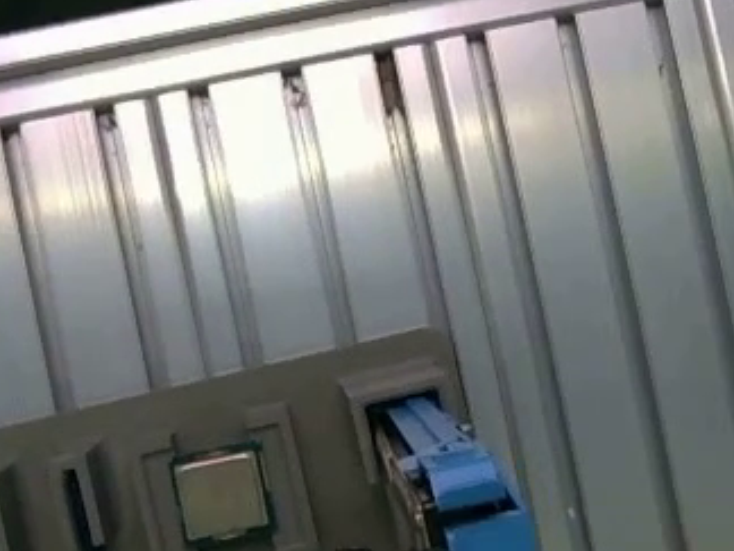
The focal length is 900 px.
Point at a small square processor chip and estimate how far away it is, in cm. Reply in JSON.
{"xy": [218, 493], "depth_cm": 35.2}
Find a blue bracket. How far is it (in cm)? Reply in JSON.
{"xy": [465, 527], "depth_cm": 21.7}
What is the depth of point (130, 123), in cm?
37.7
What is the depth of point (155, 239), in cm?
37.7
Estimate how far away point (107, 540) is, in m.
0.347
